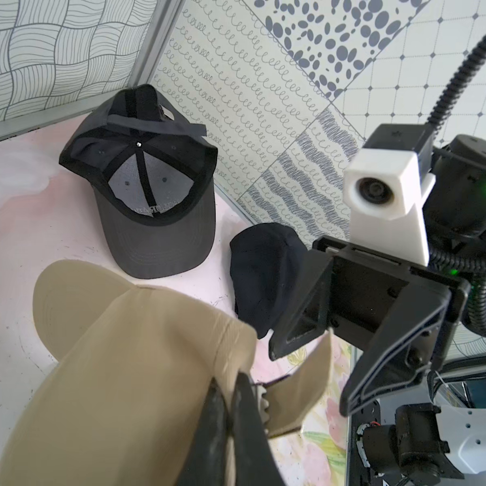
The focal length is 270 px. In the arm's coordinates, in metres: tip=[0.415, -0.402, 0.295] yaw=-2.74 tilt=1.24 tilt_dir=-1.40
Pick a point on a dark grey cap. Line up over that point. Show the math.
Dark grey cap: pixel (149, 189)
Going straight down, the gripper lands at: (77, 450)
Gap right in the picture ≈ -0.001 m
Gap up in the picture ≈ 0.350 m
Picture right, in the arm's axes = (cos(yaw), sin(yaw)) = (cos(-2.74), sin(-2.74)) = (-0.920, -0.391)
Picture up, in the arm's axes = (-sin(yaw), cos(yaw)) = (0.391, -0.920)
Move = gap right × picture right + gap up × picture up = -0.001 × (-0.920, -0.391) + 0.350 × (0.391, -0.920) = (0.138, -0.322) m
Goal = tip + move = (0.415, -0.402) + (0.138, -0.322) = (0.553, -0.724) m
Length of the move = √(0.138² + (-0.322)²) = 0.350 m
Lined up before the move (within 0.02 m)? 0.350 ≥ 0.02, so no
